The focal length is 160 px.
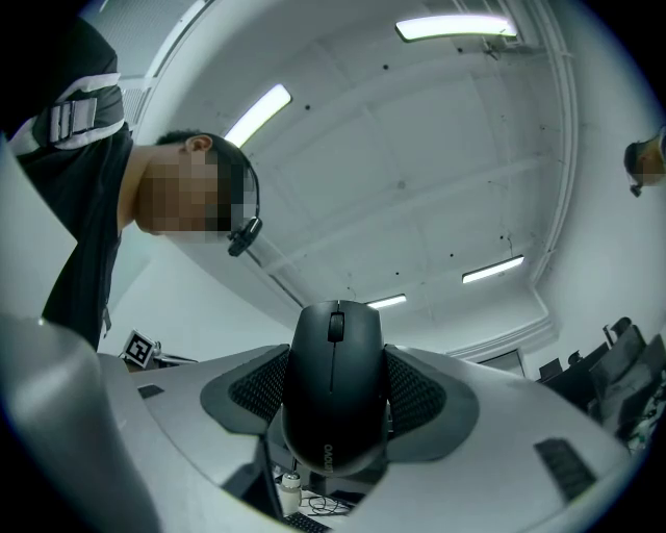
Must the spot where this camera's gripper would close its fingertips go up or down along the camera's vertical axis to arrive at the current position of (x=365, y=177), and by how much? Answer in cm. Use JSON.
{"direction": "up", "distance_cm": 127.4}

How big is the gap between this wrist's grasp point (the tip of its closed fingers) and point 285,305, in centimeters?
359.9

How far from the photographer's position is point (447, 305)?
3.213m

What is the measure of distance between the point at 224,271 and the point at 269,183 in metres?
1.609

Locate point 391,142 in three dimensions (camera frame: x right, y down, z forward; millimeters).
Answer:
(680, -1560, 1599)

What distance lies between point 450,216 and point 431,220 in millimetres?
321

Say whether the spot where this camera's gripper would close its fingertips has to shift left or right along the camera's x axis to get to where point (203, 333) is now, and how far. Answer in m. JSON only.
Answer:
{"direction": "left", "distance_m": 1.764}

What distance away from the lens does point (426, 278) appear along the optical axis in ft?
9.262

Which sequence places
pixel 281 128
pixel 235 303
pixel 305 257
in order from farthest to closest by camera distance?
pixel 305 257 → pixel 235 303 → pixel 281 128

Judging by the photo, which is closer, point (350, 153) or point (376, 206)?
point (350, 153)

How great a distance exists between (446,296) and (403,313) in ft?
3.769

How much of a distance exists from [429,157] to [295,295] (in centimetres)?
374.0

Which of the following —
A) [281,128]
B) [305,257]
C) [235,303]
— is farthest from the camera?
[305,257]

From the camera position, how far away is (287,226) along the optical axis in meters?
2.604

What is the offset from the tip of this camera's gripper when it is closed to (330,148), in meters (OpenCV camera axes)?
(-0.079, -1.584, 1.636)

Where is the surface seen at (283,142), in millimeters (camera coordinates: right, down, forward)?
(-711, -1669, 1714)

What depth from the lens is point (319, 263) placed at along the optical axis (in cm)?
309.4

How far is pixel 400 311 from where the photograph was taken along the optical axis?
3.770 meters

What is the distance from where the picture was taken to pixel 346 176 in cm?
197.5

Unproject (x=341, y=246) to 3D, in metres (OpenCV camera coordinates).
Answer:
(0.085, -0.376, 2.760)

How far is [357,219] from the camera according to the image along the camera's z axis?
2329 millimetres

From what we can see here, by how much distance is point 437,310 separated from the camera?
330.2 centimetres

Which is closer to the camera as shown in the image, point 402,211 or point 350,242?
point 402,211

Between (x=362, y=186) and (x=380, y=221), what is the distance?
22.19 inches

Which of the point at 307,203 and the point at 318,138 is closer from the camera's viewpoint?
the point at 318,138

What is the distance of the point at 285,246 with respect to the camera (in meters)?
2.900

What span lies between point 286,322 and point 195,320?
6.070 feet
